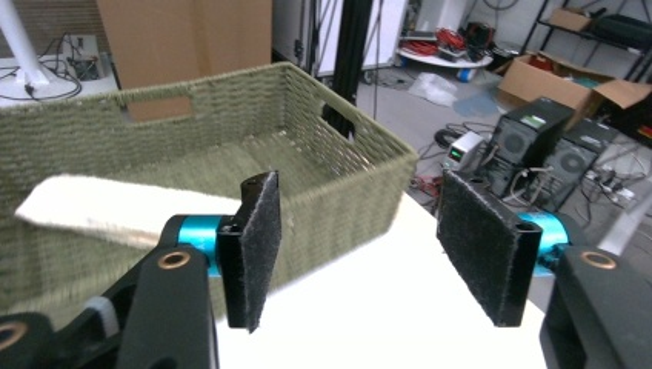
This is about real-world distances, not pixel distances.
Query: Give me the direct distance from point column 60, row 94 to point column 145, row 83.
Result: 1.6 ft
Query: What's the depth of point column 425, row 33 in this frame?
Result: 8.6 ft
Query: Compare the depth of point column 491, row 57 and point column 145, row 83. Which is farther?
Result: point column 491, row 57
Query: what is distance of point column 288, row 331 to the camera
Result: 1.0 ft
Query: camera to point column 60, row 94 distance pls
Result: 5.4 ft
Query: From the camera, how far is point column 588, row 59?
Result: 7.9 ft
Query: Point column 306, row 128 — depth?
Result: 1.6 ft
